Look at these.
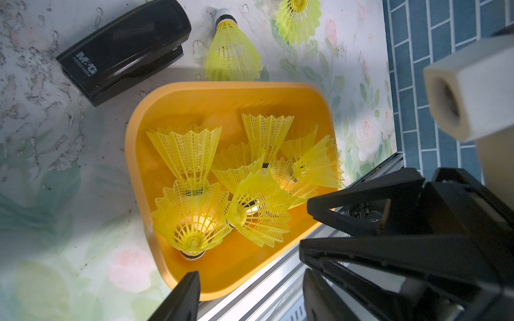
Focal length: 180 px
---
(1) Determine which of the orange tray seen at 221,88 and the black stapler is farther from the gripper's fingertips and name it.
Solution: black stapler
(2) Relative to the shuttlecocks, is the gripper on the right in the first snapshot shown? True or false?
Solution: True.
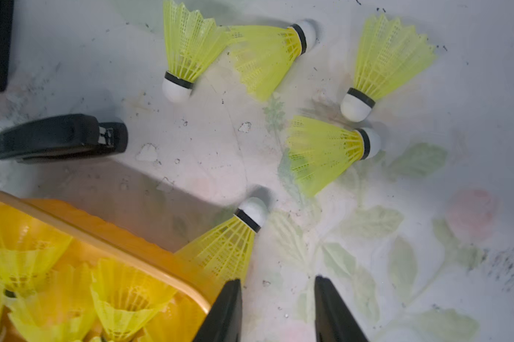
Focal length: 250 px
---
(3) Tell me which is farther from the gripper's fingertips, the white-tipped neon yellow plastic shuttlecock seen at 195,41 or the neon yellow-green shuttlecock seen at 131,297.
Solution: white-tipped neon yellow plastic shuttlecock
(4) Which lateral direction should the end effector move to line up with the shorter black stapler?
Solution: left
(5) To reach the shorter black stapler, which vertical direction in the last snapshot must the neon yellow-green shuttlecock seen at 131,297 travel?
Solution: up
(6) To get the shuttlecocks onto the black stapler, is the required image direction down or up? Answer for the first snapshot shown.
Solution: up
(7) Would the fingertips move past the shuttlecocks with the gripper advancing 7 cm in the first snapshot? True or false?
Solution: True.
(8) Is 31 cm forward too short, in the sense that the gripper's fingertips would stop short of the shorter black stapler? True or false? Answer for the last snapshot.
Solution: False.
